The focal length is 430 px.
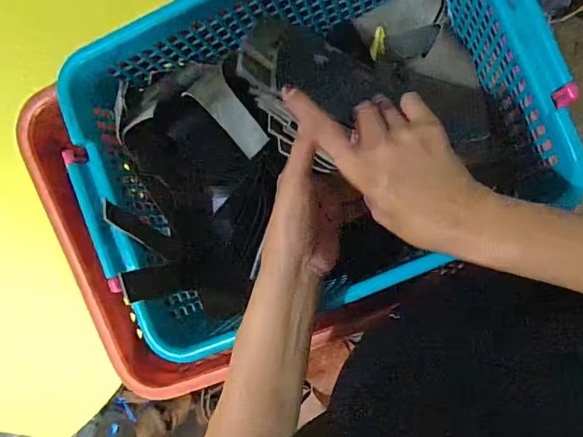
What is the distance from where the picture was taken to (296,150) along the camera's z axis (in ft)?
1.063

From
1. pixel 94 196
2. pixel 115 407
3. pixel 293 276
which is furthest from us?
pixel 115 407

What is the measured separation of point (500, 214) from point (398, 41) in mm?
292

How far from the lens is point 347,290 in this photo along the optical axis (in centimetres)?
37.0

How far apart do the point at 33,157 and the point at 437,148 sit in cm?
43.7

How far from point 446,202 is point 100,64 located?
1.152ft

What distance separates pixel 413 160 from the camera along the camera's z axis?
0.279 metres

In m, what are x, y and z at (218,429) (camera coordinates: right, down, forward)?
(-0.050, 0.155, 0.332)

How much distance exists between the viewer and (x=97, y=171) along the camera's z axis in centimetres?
45.1

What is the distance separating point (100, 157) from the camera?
457 mm

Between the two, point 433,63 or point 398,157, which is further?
point 433,63

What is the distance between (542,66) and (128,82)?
1.316ft

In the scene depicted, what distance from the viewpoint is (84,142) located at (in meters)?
0.450

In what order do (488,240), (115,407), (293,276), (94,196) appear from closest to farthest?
(488,240) < (293,276) < (94,196) < (115,407)

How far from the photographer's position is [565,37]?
1168mm

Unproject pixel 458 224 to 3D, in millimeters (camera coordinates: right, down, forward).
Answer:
(114, 4, 281)

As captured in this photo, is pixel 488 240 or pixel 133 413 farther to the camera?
pixel 133 413

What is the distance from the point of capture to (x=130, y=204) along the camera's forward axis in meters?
0.471

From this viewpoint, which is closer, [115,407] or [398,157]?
[398,157]

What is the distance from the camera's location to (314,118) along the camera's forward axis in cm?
30.6

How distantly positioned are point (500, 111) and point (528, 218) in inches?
8.30

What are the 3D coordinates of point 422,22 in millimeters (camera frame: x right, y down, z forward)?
(153, -227, 482)

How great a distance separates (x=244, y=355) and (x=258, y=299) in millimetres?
43
